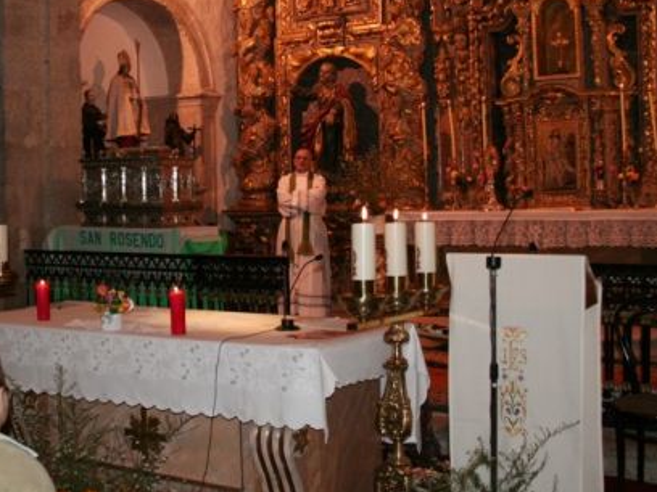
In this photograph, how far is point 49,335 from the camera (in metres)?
5.13

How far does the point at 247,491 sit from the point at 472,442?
3.69 ft

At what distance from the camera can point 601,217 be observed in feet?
37.3

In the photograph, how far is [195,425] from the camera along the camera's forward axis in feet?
16.4

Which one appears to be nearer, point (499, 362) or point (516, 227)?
point (499, 362)

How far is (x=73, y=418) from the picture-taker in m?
4.15

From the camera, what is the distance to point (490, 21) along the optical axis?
13187 mm

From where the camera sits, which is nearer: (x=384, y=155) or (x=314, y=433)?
(x=314, y=433)

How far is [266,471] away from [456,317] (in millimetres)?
1158

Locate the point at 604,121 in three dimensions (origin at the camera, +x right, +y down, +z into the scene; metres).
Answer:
(3.54, -1.62, 12.66)

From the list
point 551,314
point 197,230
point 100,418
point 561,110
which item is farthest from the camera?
point 561,110

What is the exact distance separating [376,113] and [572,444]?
10.5 metres

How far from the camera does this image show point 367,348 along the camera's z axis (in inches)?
181

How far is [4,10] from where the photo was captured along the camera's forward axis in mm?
9768

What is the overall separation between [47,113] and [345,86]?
536cm

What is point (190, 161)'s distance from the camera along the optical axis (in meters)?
10.5

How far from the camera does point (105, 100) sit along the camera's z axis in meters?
14.8

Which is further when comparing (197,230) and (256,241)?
(256,241)

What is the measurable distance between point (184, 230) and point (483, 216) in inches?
158

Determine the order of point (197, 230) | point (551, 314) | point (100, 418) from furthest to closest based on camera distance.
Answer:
point (197, 230)
point (100, 418)
point (551, 314)

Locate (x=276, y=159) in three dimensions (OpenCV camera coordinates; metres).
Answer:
(-0.80, -1.31, 14.59)

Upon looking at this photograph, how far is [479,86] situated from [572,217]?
8.70 feet

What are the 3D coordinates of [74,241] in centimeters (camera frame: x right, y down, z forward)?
(-271, -4, 1015)
